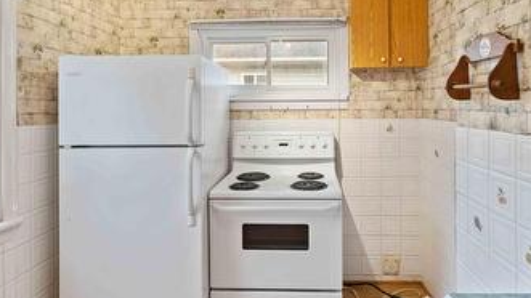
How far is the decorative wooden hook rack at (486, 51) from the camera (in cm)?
126.7
